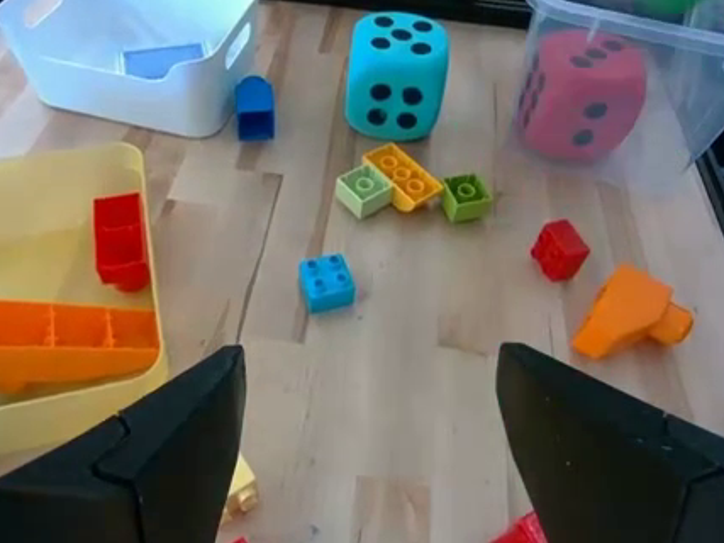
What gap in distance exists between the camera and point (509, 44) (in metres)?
0.611

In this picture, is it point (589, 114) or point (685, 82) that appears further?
point (589, 114)

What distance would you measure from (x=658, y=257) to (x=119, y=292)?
409 millimetres

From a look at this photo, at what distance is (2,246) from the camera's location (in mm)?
388

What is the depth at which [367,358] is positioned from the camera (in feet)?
1.196

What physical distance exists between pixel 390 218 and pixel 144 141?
226mm

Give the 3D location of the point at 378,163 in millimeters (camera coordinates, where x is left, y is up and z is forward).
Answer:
(-13, 88, 453)

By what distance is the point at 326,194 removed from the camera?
45.1 centimetres

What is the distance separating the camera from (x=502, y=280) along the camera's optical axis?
415 millimetres

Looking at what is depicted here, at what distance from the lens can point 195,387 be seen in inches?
3.25

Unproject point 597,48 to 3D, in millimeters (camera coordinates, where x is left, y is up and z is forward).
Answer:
(-159, 151, 381)

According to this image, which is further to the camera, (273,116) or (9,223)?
(273,116)

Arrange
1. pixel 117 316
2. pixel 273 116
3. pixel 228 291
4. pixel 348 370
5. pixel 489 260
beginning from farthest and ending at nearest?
pixel 273 116 > pixel 489 260 > pixel 228 291 > pixel 348 370 > pixel 117 316

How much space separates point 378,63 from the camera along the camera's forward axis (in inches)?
17.23

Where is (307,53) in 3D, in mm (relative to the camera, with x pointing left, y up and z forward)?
(57, 227, 567)

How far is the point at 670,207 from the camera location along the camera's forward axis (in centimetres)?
47.8

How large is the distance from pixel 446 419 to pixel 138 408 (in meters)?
0.292

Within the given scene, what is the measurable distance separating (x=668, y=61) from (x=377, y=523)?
35.3 cm

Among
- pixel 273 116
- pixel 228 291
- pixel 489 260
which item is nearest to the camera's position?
pixel 228 291

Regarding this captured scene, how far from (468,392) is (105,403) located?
218 millimetres

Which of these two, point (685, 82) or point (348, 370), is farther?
point (685, 82)

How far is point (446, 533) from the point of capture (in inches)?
12.04

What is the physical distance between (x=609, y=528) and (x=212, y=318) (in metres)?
0.326
